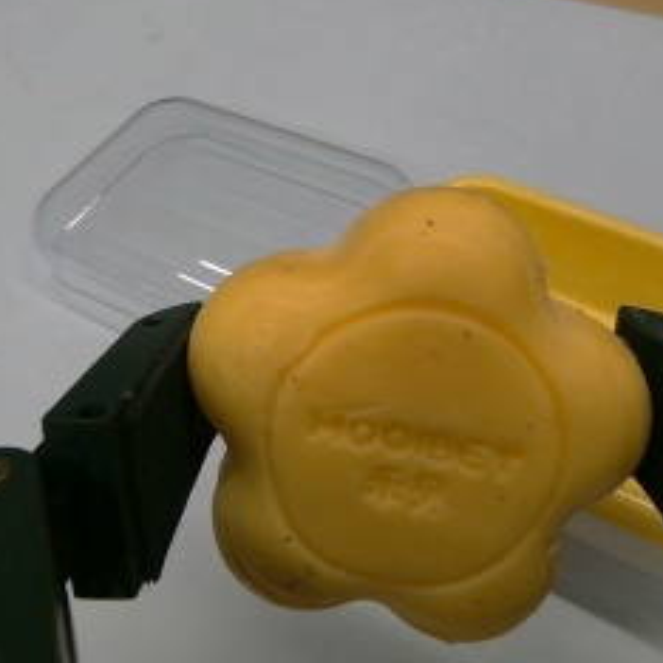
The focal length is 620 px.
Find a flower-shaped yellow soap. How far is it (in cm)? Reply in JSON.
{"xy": [426, 400], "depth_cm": 7.0}
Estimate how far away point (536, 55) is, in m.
0.308
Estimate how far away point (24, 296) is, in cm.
23.0
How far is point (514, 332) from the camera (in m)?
0.068
